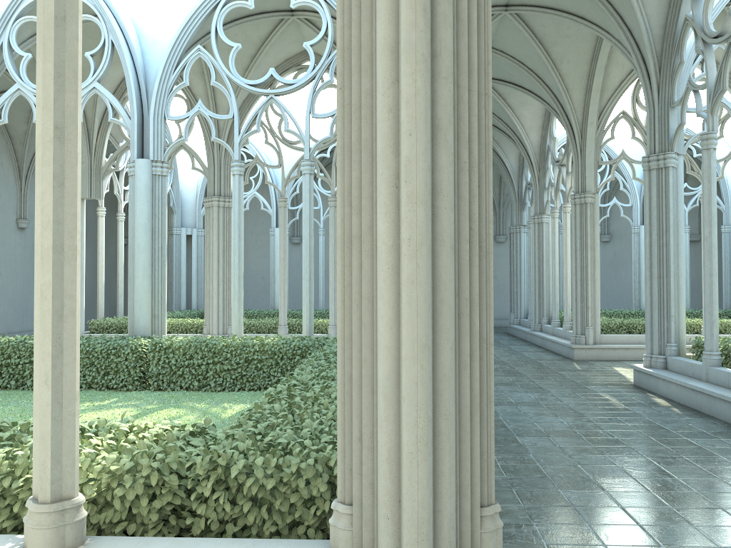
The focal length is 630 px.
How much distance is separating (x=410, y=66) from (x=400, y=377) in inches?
50.5

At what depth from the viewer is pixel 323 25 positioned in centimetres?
1140

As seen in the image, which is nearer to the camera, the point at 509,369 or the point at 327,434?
the point at 327,434

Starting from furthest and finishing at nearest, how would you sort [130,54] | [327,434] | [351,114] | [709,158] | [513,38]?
[513,38]
[130,54]
[709,158]
[327,434]
[351,114]

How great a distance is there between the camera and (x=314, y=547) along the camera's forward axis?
9.44 feet

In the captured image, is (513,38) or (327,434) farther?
(513,38)

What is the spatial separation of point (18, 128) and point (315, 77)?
13.6 metres

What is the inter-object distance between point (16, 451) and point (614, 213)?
28.0 meters

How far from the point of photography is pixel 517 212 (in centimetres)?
2361

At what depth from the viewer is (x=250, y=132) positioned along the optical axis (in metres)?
11.4

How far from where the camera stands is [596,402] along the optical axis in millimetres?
9712

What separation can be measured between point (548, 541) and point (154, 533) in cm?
268

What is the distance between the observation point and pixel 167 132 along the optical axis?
23.0 metres

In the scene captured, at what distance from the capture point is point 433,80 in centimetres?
266

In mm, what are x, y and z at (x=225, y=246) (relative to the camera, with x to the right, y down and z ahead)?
(-3556, -697, 16049)

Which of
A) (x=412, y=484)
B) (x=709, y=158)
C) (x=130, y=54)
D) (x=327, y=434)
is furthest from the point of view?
(x=130, y=54)

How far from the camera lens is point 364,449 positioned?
9.00 feet

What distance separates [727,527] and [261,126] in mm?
13929

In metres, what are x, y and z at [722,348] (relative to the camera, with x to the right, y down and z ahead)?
(5.57, 1.16, 9.86)

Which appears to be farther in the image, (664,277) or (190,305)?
(190,305)

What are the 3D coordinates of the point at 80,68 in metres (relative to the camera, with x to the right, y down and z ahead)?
(-1.34, -0.97, 2.98)

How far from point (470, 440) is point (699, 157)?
85.3ft

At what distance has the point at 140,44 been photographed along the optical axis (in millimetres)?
12204
